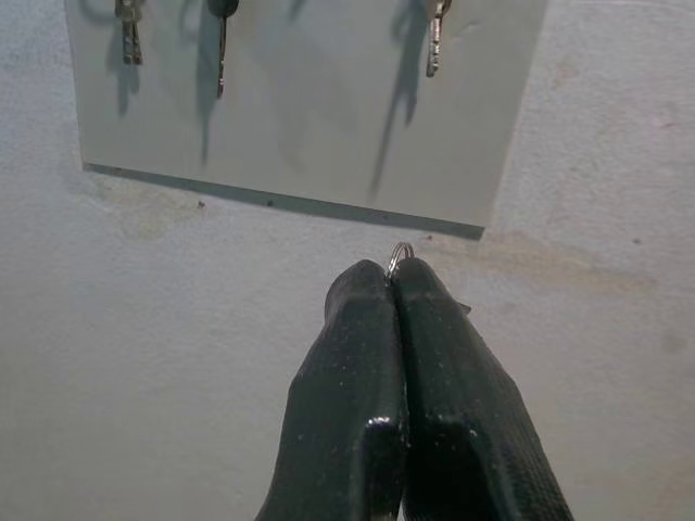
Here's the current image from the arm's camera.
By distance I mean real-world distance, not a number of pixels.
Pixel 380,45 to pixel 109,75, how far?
~18.8 centimeters.

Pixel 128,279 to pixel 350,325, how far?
~35.4 centimeters.

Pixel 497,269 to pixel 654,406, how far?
~17.2 centimeters.

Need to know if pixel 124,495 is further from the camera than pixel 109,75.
Yes.

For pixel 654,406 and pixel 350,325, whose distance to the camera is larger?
Pixel 654,406.

